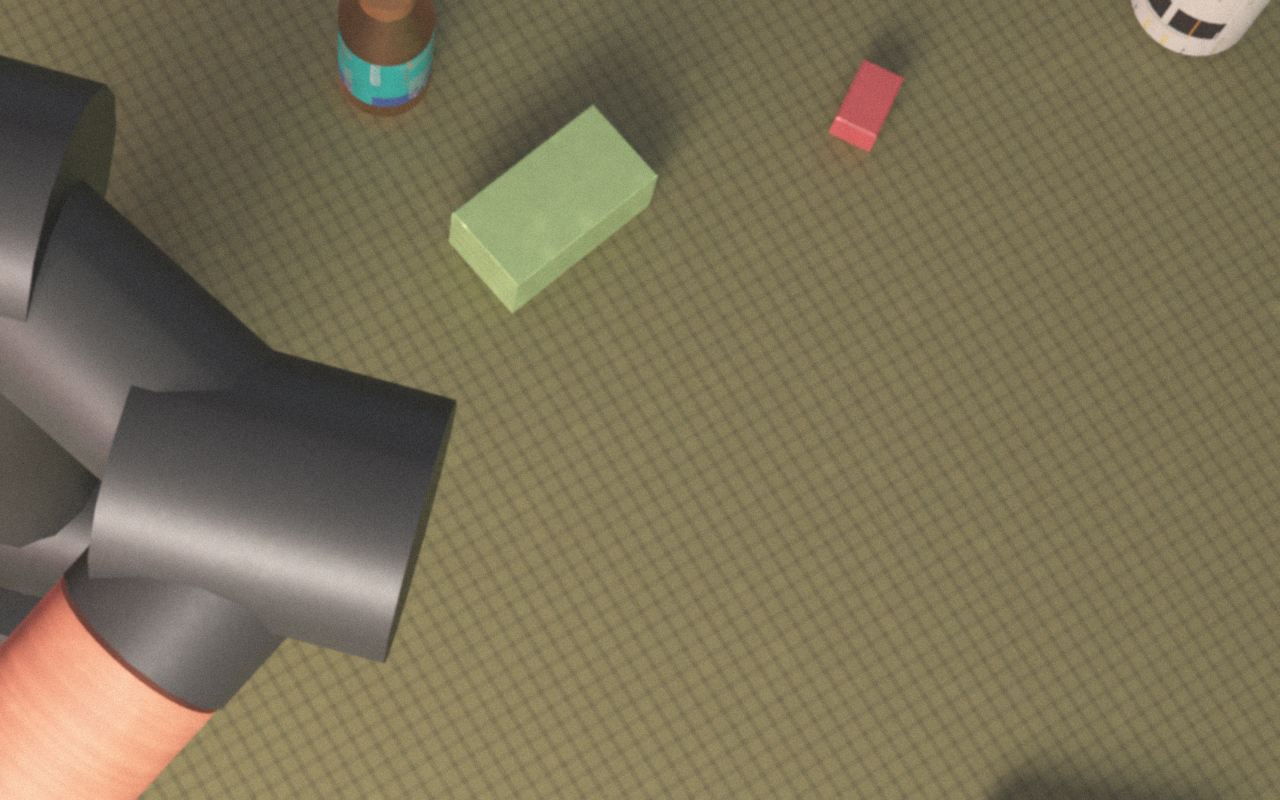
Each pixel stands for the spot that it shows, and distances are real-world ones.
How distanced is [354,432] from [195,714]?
11.9 cm

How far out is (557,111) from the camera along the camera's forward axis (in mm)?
1452

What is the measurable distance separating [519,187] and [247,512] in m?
0.532

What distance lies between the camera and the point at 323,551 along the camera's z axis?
0.884m

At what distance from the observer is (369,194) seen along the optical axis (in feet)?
4.681

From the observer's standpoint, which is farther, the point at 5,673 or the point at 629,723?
the point at 629,723

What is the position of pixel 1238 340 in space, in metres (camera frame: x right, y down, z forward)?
(0.331, -0.033, 1.457)

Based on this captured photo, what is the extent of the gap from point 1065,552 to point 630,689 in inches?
9.74

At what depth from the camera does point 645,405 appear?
1410mm

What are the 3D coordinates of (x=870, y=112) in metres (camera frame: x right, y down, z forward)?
(0.127, -0.158, 1.447)

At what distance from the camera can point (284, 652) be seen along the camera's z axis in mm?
1352

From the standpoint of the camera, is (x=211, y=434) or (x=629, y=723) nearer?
(x=211, y=434)

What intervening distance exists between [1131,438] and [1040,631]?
0.121 m

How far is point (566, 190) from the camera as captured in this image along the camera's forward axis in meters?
1.390

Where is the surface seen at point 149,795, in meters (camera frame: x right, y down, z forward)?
(-0.247, 0.199, 1.324)

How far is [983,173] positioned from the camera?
1469 mm

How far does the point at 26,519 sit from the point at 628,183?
0.385m

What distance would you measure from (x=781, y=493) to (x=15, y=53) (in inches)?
18.84

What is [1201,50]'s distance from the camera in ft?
4.888

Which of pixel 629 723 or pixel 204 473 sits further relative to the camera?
pixel 629 723

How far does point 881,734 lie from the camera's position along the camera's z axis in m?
1.373
